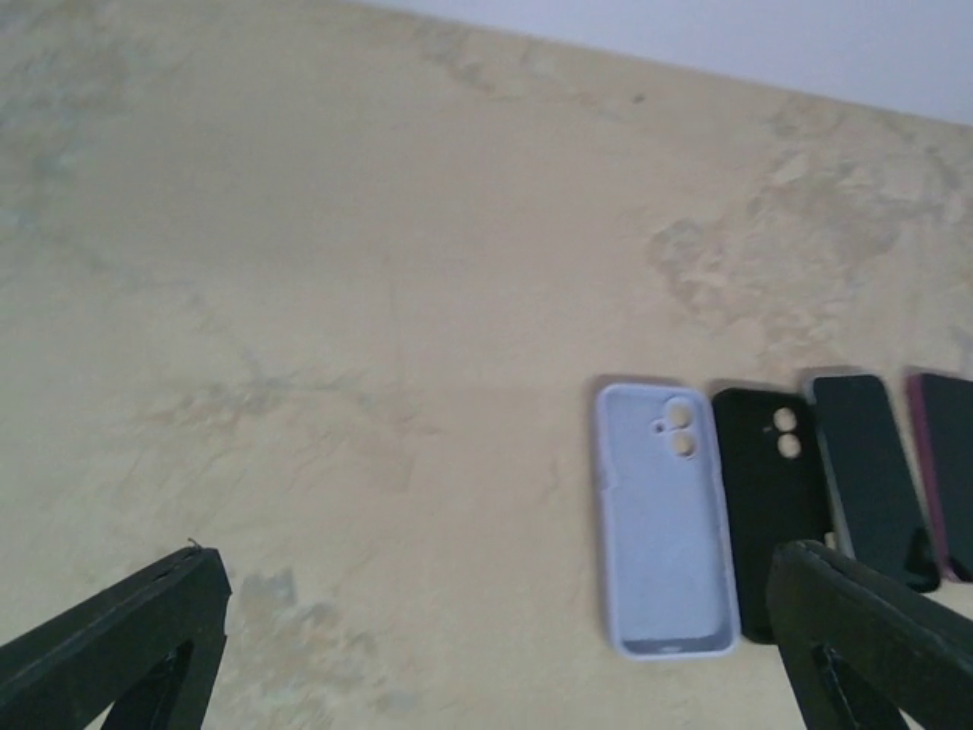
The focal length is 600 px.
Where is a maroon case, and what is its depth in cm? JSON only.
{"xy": [947, 466], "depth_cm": 41.2}
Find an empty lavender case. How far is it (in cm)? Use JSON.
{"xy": [663, 517], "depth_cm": 34.6}
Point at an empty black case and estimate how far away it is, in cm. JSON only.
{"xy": [776, 511], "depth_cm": 36.5}
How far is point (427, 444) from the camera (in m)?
0.321
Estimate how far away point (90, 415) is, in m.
0.279
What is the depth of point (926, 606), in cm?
6.8
